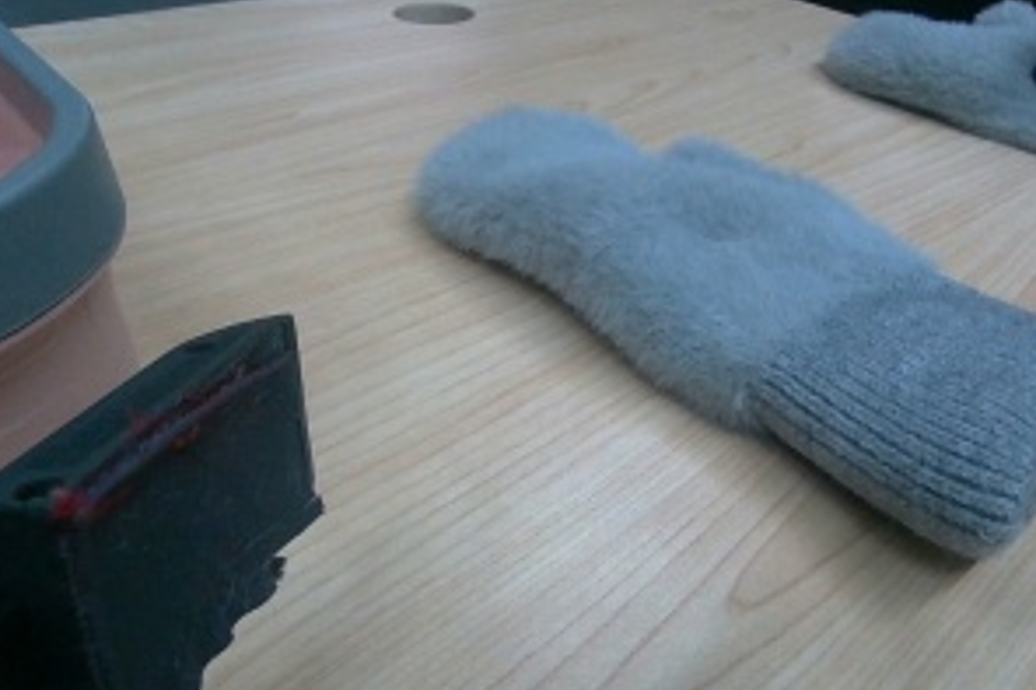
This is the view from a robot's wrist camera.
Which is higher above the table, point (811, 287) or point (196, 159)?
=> point (811, 287)
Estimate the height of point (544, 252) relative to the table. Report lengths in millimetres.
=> 16
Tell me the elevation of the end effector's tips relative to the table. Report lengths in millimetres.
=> 62
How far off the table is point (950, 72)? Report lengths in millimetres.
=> 24
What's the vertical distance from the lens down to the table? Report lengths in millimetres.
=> 135
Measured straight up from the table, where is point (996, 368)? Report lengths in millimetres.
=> 33
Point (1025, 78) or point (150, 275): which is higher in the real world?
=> point (1025, 78)
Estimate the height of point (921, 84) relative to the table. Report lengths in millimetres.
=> 15
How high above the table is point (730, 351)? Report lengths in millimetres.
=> 19
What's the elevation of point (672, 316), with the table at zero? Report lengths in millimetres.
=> 19
